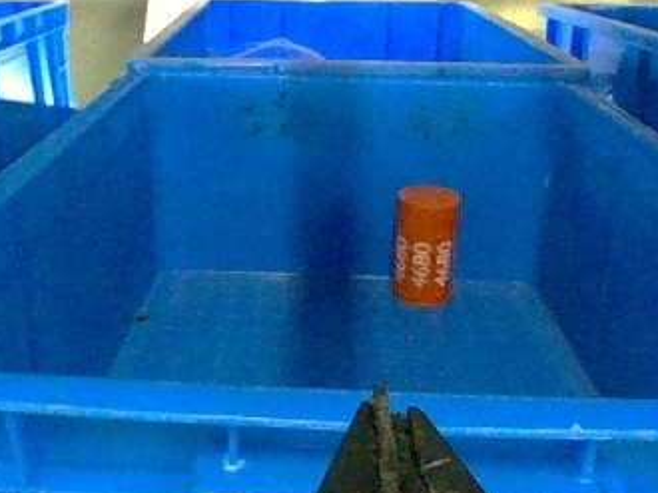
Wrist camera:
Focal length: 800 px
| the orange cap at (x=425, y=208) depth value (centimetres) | 55.7 |
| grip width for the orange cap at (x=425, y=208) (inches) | 1.6 |
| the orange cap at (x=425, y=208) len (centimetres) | 8.5 |
